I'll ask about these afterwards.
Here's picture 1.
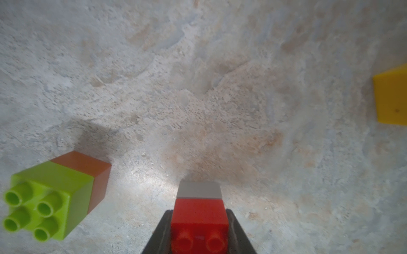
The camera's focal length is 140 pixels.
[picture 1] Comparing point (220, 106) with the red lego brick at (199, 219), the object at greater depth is point (220, 106).
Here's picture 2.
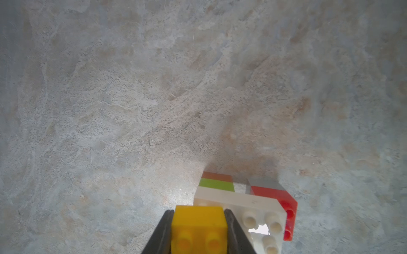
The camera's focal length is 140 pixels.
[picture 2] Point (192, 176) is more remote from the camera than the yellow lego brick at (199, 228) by 9.4 centimeters.
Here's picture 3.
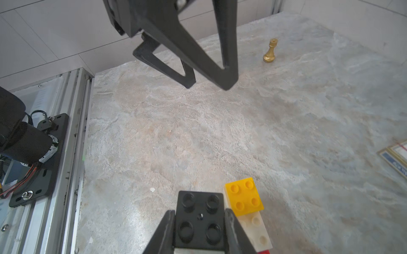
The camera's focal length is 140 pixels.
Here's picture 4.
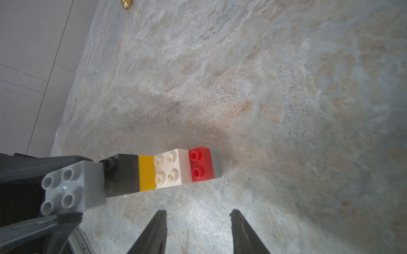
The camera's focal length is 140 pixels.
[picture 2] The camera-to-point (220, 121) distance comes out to 15.6 centimeters.
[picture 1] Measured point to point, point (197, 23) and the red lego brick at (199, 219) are 11.1 centimeters apart.
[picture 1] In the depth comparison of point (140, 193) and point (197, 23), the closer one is point (197, 23).
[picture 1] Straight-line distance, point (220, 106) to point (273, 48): 5.0 centimeters.
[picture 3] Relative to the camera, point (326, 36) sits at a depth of 41.2 centimeters.
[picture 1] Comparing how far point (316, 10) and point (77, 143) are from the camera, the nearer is point (316, 10).
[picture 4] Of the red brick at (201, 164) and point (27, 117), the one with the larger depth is point (27, 117).
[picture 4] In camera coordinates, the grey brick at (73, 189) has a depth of 10.9 centimeters.
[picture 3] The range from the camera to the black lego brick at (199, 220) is 8.4 centimeters.
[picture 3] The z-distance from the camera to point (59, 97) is 43.3 centimeters.
